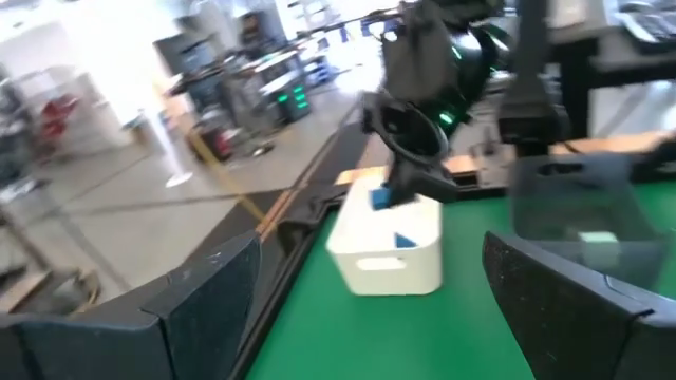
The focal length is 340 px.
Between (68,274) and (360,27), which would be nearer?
(68,274)

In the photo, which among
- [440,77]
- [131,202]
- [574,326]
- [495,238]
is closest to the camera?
[574,326]

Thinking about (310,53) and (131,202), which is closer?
(131,202)

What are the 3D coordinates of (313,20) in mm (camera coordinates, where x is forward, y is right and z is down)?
(4560, -370, -2314)

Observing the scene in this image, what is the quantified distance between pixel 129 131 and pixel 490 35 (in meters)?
5.42

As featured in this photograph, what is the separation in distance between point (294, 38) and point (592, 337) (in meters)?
5.06

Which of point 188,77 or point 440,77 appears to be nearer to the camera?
point 440,77

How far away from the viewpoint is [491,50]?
12.38 inches

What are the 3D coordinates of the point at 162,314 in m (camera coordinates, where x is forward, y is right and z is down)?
(0.060, -0.032, 0.021)

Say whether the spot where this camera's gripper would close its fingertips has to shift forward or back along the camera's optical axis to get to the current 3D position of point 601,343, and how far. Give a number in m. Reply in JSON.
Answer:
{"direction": "back", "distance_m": 0.046}

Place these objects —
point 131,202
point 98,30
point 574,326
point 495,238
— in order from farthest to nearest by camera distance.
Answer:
point 98,30, point 131,202, point 495,238, point 574,326

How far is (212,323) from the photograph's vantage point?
2.99 inches

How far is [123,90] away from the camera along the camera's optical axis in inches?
169.25

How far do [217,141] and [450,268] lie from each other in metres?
3.64

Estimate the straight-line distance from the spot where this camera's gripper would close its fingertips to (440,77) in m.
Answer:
0.20

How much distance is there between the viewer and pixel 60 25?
4035 millimetres

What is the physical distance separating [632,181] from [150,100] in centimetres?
395.2

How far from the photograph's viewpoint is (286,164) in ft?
10.85

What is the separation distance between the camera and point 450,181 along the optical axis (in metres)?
0.34

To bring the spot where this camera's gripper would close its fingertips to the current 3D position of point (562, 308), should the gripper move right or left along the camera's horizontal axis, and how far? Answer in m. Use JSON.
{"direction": "right", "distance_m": 0.038}

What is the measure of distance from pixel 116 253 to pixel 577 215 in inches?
118.97

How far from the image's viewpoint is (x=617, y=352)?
61mm

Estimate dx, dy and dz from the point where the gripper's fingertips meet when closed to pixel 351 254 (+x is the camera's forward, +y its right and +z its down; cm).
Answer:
(30.2, 0.2, 5.5)

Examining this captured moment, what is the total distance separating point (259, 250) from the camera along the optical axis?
0.10 meters

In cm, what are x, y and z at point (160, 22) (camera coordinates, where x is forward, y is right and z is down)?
(411.5, -219.6, -207.4)

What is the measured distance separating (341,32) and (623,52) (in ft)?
14.21

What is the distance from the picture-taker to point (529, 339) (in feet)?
0.28
